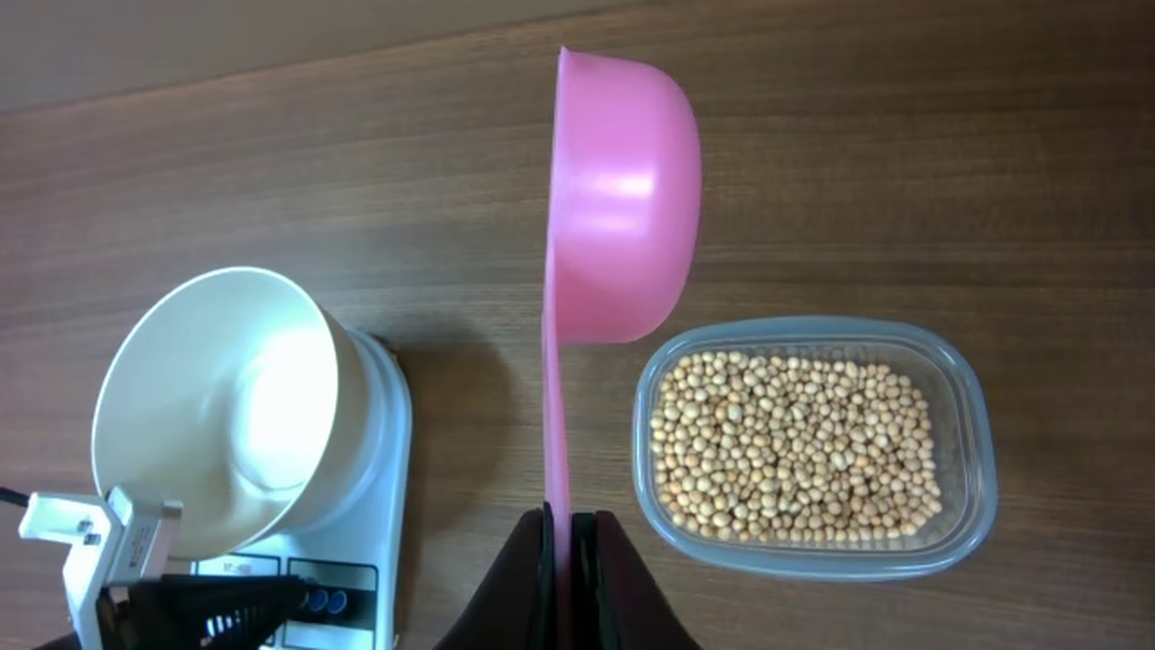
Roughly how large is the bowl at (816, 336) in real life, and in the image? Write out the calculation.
Actual size ≈ 15.9 cm
Opposite edges: (634, 448), (991, 448)
Apparent size = 991 - 634 = 357 px
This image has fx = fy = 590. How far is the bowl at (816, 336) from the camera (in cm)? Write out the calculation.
Distance from the camera = focal length · actual size / apparent size = 590 · 15.9 / 357 = 26.3 cm
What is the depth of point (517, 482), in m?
0.378
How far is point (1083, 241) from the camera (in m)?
0.335
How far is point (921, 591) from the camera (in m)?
0.307
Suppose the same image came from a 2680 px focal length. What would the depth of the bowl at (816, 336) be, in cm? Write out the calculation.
Distance from the camera = focal length · actual size / apparent size = 2680 · 15.9 / 357 = 119.4 cm
